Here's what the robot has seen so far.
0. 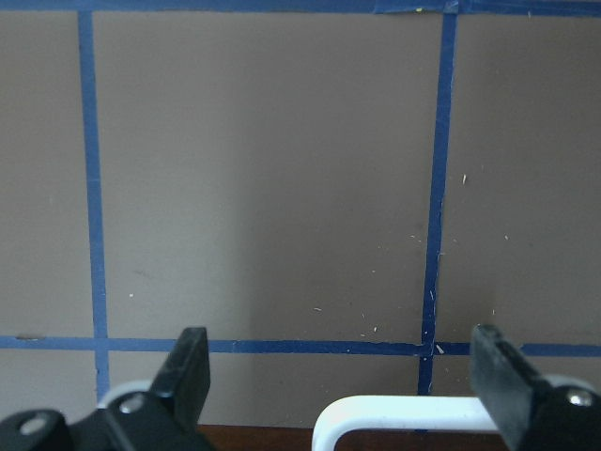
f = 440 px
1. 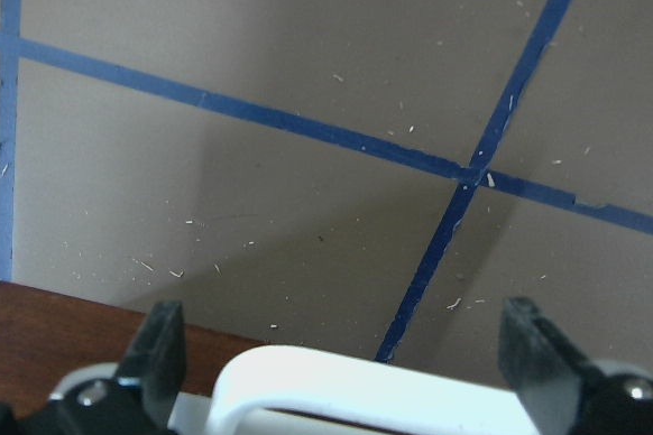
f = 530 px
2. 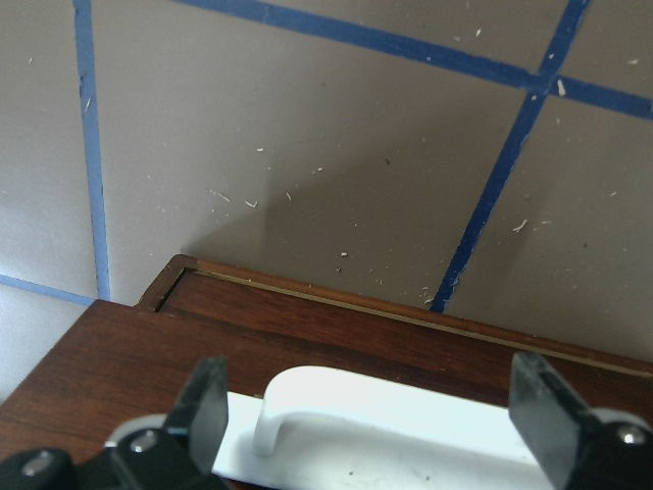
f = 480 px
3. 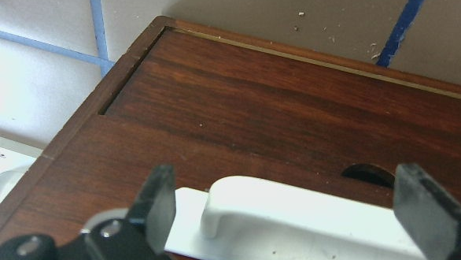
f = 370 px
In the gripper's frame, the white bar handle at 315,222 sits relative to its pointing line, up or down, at 4 cm down.
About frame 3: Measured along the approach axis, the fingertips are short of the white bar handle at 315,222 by 2 cm.
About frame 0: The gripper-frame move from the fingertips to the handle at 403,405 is 3 cm right, 3 cm down and 1 cm forward.
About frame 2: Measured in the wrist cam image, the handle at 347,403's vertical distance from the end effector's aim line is 2 cm down.
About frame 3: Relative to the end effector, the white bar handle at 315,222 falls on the right.
